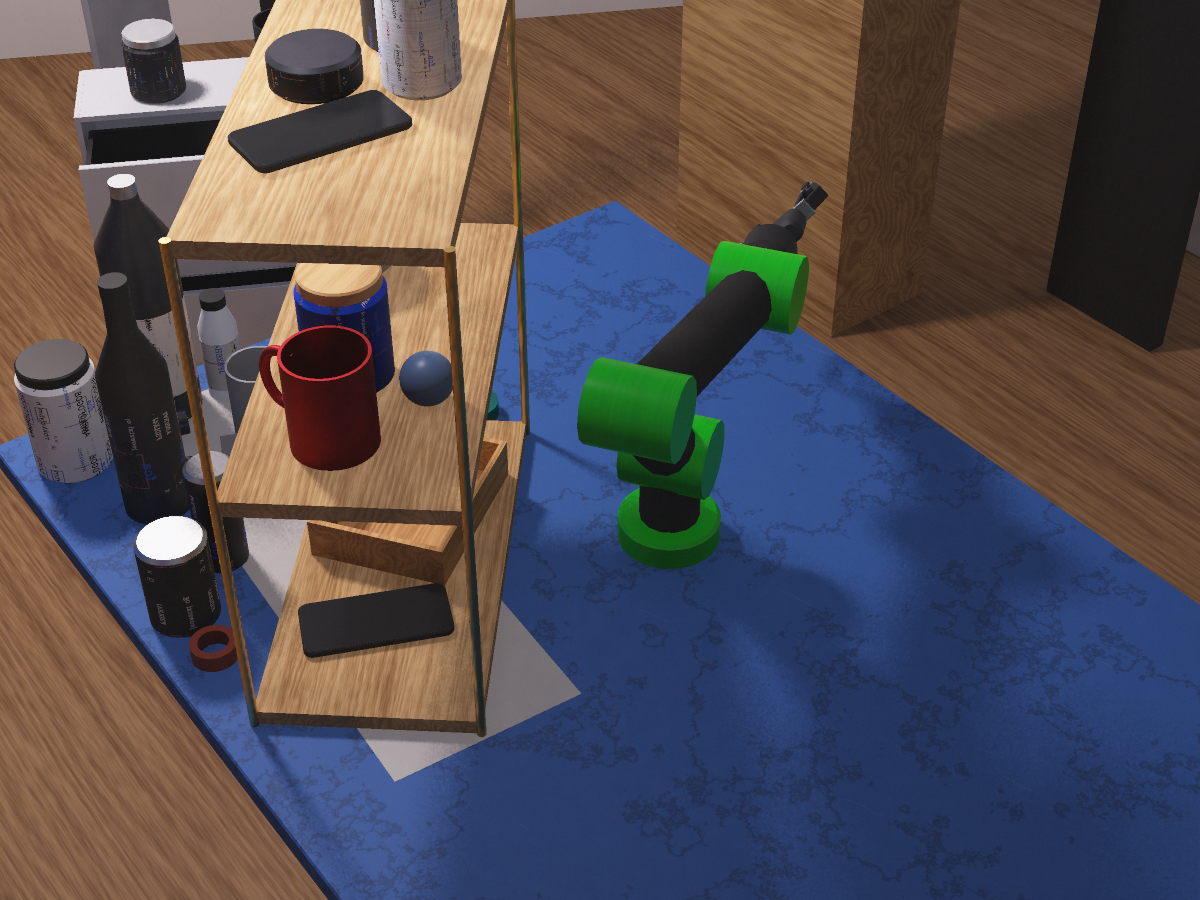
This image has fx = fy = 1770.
Prompt: Straight-line distance, pixel column 402, row 80 to the phone at column 319, row 131?
[A] 2.7 ft
[B] 0.6 ft
[C] 0.3 ft
[D] 1.3 ft
Response: C

Prompt: Now determine: the phone at column 319, row 131 or pixel column 283, row 324, which is farther from the camera?
[A] pixel column 283, row 324
[B] the phone at column 319, row 131
Response: A

Prompt: Pick the farther one: the bottle at column 216, row 340 or the can at column 177, row 576.
[A] the bottle
[B] the can
Response: A

Prompt: Pixel column 52, row 386 or pixel column 402, row 80, farther from camera?
[A] pixel column 402, row 80
[B] pixel column 52, row 386
Response: B

